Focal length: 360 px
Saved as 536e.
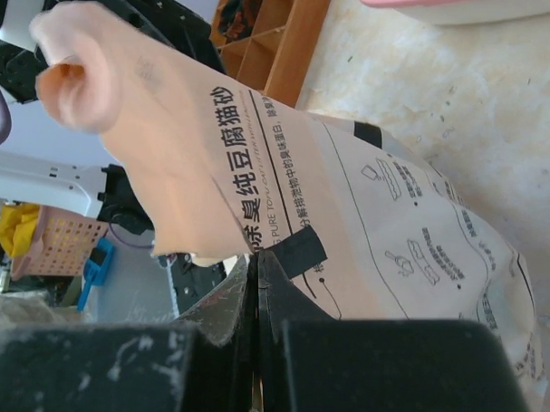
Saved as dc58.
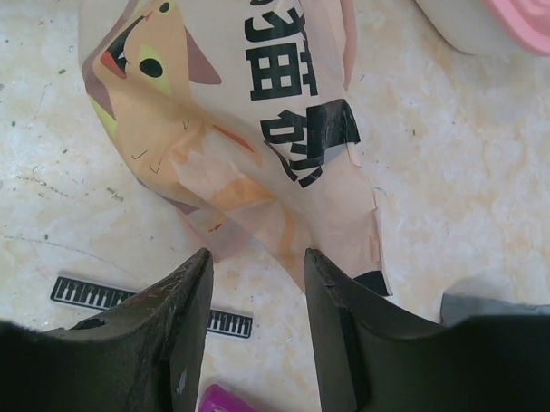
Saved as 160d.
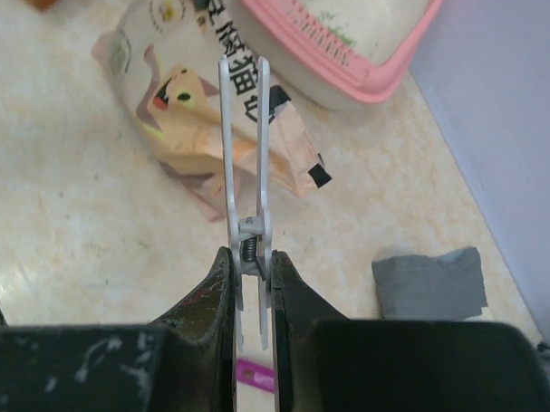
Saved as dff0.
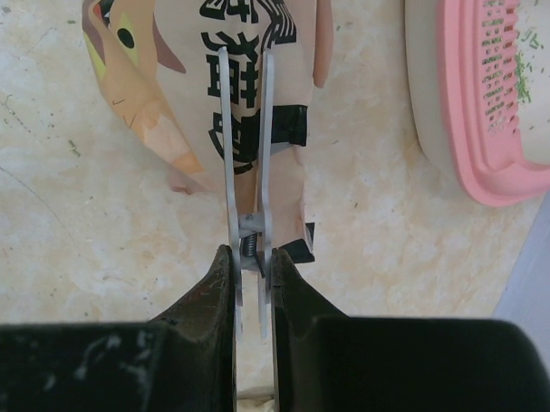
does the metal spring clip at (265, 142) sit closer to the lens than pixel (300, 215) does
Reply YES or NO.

YES.

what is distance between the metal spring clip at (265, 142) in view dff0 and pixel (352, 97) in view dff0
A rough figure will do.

That's roughly 228 mm.

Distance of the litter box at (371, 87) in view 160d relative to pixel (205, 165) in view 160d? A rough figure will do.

It comes to 252 mm.

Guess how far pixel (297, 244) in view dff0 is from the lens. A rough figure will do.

195 mm.

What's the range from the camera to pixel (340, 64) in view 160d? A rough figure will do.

Somewhere near 454 mm.

